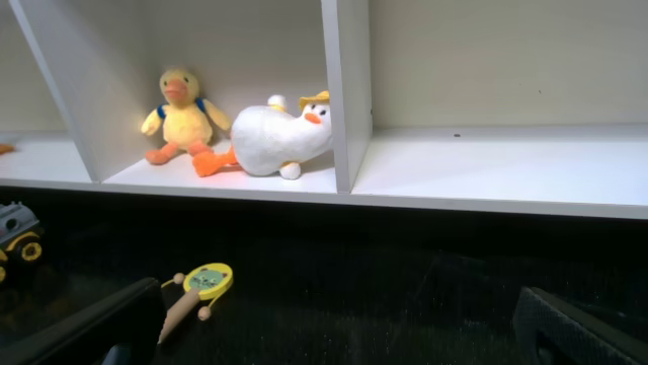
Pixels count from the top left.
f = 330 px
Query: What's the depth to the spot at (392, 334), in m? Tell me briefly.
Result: The camera is separated from the spot at (392, 334) by 0.279 m.
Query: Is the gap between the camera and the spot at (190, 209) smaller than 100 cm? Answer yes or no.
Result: Yes.
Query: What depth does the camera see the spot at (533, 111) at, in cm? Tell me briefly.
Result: Along the camera's viewing axis, the spot at (533, 111) is 43.2 cm out.
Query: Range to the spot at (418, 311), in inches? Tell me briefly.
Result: The distance from the camera to the spot at (418, 311) is 11.7 in.
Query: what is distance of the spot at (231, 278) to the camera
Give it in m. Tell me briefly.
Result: The spot at (231, 278) has a depth from the camera of 0.347 m.
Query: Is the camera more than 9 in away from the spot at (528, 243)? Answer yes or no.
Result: Yes.
